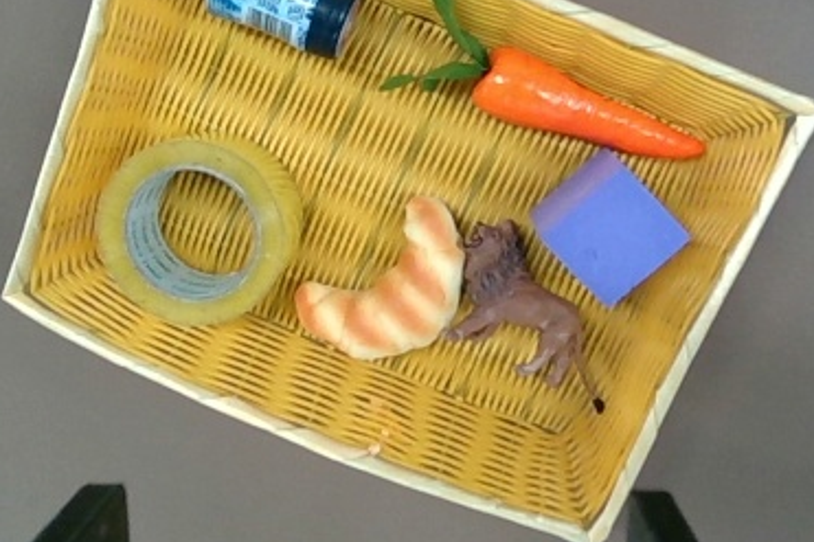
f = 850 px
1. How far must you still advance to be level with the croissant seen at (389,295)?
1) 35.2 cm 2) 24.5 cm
1)
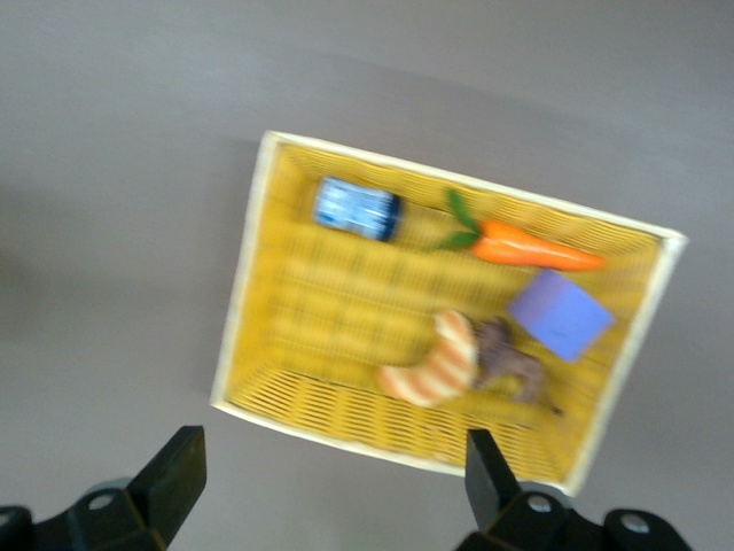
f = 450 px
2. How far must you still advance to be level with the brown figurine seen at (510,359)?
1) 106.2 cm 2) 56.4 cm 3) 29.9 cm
3)
